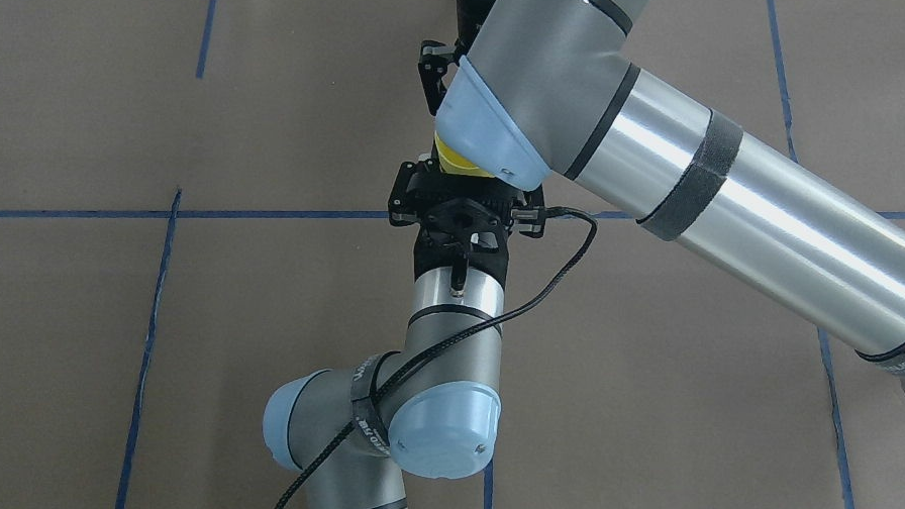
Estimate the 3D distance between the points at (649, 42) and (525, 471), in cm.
61.6
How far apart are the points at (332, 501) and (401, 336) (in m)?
0.329
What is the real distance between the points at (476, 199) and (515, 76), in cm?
15.1
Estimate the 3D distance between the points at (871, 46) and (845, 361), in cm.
47.3
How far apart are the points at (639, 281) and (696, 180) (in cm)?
48.4
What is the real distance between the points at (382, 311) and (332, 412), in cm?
32.9
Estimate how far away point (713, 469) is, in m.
0.790
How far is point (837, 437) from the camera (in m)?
0.797
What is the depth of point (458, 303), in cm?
53.7
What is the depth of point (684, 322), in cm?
85.2
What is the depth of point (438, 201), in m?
0.521
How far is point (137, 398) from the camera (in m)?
0.814
